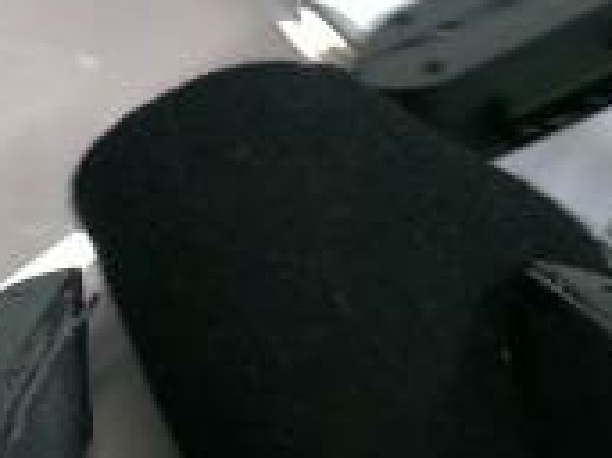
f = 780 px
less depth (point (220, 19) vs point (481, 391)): point (481, 391)
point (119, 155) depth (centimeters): 9
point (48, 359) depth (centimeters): 8
